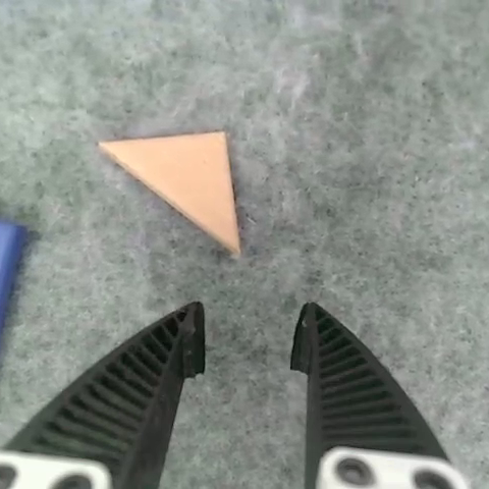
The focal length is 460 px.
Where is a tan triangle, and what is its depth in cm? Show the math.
Location: (185, 168)
Edge pixels: (167, 201), (220, 132)
Apparent span = sqrt((220 - 167)**2 + (201 - 132)**2) = 87 px
Physical span ~ 2.4 cm
Distance from the camera = focal length * physical span / apparent span = 460 * 2.4 / 87 = 12.7 cm
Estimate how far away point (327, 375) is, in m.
0.100
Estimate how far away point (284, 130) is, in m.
0.137
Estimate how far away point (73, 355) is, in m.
0.129
